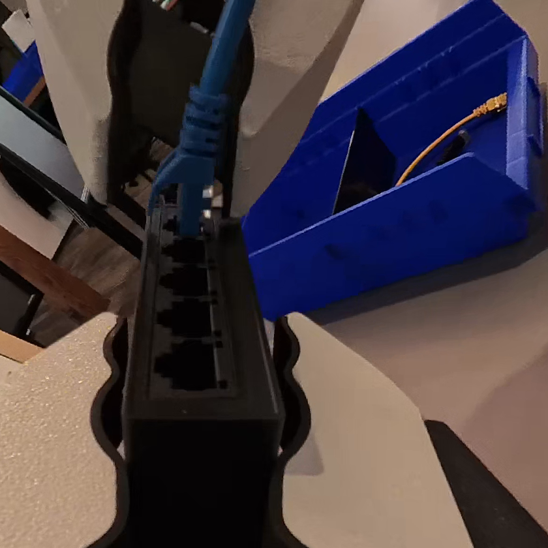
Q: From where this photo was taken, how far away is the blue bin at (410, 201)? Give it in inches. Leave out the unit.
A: 16.4
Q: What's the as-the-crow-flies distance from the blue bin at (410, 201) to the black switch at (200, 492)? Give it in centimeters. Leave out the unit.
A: 36.4
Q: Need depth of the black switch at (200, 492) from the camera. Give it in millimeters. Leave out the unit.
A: 79
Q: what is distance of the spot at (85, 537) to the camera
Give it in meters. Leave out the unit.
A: 0.063
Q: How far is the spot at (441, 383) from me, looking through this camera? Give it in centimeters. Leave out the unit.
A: 40.0
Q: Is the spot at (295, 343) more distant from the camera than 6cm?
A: yes
